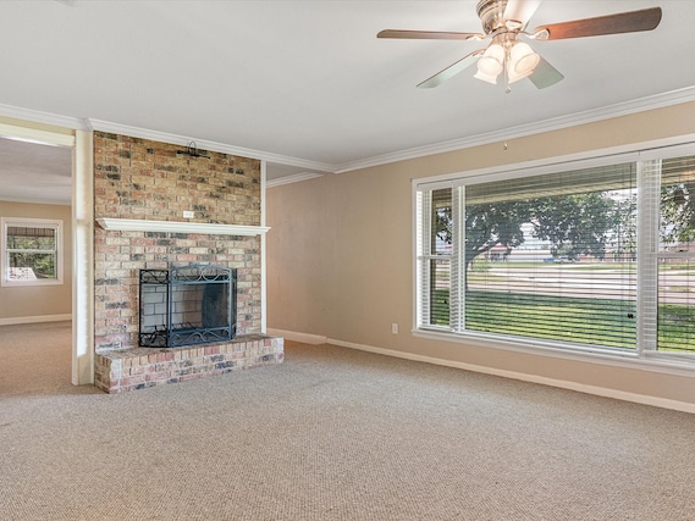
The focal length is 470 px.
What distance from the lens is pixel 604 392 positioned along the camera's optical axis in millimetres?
3898

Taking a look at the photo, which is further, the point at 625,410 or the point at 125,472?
the point at 625,410

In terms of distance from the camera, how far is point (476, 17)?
243cm

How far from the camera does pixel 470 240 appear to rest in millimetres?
4890

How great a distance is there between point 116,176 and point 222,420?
261 centimetres

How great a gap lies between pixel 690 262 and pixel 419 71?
2.53 metres

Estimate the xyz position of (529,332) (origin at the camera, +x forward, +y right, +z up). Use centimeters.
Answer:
(446, 175, -69)

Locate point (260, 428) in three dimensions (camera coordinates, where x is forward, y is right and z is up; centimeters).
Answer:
(318, -59, -115)

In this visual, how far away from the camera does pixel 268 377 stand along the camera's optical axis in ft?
14.9

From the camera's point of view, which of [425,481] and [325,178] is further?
[325,178]

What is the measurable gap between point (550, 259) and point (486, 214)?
2.57ft

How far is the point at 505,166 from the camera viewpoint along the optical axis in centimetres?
457

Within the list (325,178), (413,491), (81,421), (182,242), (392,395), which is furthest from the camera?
(325,178)

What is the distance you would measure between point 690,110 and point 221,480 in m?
4.11

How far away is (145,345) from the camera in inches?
180

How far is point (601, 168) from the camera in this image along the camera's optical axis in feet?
13.1

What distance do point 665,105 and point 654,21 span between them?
6.89 feet

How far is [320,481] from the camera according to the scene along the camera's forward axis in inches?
95.6

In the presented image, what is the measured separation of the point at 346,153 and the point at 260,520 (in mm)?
4192

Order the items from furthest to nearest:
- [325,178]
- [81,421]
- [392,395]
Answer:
1. [325,178]
2. [392,395]
3. [81,421]

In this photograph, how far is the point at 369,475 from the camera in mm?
2490

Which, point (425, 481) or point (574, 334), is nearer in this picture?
point (425, 481)

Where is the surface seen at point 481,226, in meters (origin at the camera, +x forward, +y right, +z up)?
(4.79, 1.39, 0.35)
